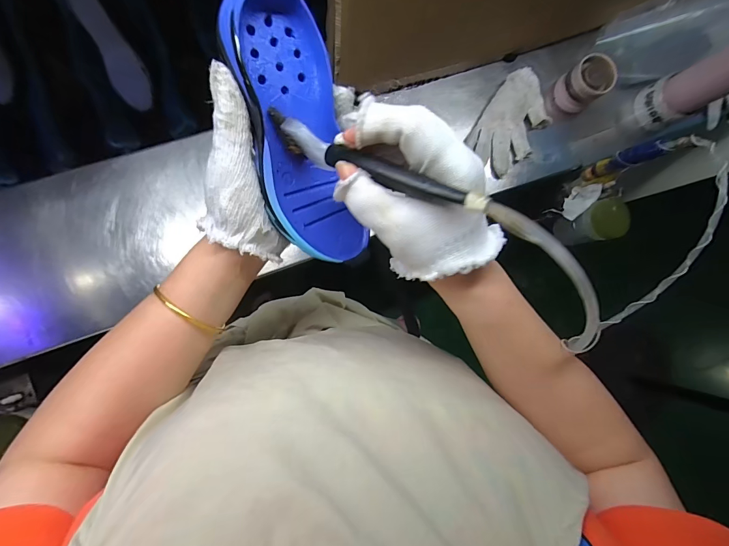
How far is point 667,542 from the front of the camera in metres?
0.201

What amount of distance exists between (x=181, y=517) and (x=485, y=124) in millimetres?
626

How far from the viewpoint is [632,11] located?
0.653 metres

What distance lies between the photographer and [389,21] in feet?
2.005

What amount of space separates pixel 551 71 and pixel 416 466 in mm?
712

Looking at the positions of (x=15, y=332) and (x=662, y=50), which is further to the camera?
(x=662, y=50)

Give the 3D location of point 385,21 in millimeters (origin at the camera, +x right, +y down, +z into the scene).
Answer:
(34, -417, 612)

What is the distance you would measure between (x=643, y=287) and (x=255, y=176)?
1.579 ft

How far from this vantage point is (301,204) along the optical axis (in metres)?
0.291

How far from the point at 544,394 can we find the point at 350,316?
0.756ft

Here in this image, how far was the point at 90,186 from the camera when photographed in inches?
21.45

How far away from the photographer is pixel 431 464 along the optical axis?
0.609ft

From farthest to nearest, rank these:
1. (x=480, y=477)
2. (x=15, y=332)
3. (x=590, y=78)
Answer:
(x=590, y=78) > (x=15, y=332) > (x=480, y=477)

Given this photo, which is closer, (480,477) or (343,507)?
(343,507)

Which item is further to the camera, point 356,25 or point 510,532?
point 356,25

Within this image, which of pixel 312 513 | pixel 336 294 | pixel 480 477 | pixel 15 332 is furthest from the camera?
pixel 15 332

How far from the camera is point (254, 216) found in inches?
10.49

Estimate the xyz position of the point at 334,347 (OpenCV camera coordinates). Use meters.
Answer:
(-0.022, 0.055, 0.274)

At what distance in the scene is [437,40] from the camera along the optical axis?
0.618 meters

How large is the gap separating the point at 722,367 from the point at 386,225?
2.051 m

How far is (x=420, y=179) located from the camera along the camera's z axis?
224 mm

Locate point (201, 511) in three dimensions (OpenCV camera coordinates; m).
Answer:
(-0.067, 0.099, 0.153)

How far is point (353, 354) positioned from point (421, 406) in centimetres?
6.3
